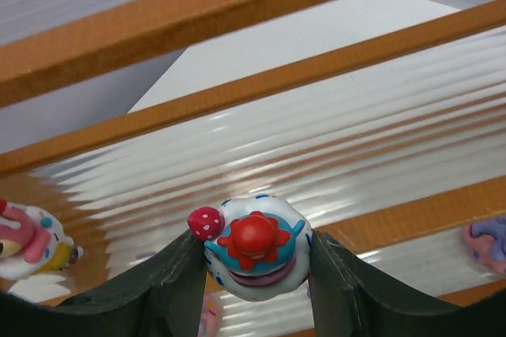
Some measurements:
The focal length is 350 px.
Is the strawberry cake toy at [257, 237] narrow enough to fit in a gripper that opens to 2.2cm? (Y/N)
Answer: N
The pink toy at [210, 323] is where the strawberry cake toy at [257, 237] needs to go. Does it have to move closer to the camera or farther from the camera?
Answer: farther
To drag the strawberry cake toy at [257, 237] across to the pink toy at [210, 323], does it go up or down in the image?
Answer: down
